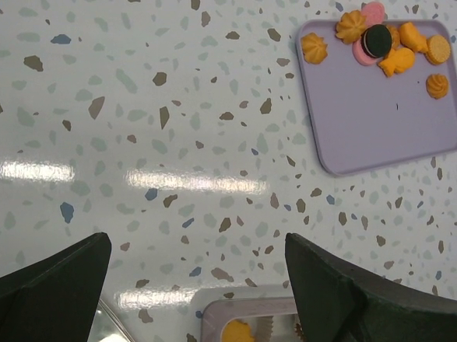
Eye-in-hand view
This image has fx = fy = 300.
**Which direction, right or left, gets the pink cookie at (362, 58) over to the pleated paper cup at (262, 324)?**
left

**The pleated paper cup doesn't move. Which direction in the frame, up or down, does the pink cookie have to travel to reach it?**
down

